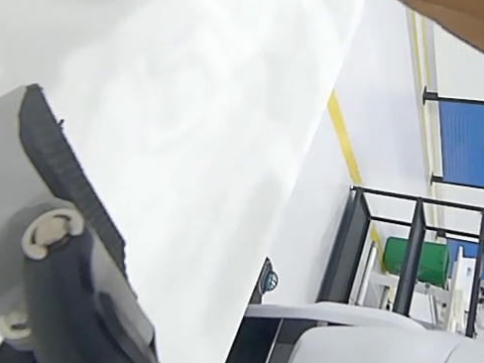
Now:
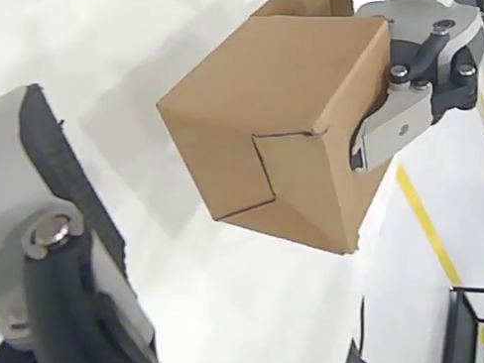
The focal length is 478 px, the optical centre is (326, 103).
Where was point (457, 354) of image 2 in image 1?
[347, 245]
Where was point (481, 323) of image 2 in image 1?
[373, 220]
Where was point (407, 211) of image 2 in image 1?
[323, 113]
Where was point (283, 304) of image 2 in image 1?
[200, 225]
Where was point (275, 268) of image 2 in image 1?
[196, 185]
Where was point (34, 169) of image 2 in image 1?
on the gripper
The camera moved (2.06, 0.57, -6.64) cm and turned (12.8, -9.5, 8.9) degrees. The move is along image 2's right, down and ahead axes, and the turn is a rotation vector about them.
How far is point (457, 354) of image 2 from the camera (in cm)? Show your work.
Same point in image 1: (347, 245)
Lens distortion: too large to triangulate
Estimated depth ≈ 229.1 cm
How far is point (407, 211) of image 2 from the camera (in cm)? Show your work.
Same point in image 1: (323, 113)
Lens distortion: small
Corrected for the turn = (323, 113) rotated by (-12.8, 9.5, -8.9) degrees = (414, 217)
Shift in x = 414 − 407 = 7 px, too small to triangulate
Estimated depth ≈ 214.3 cm
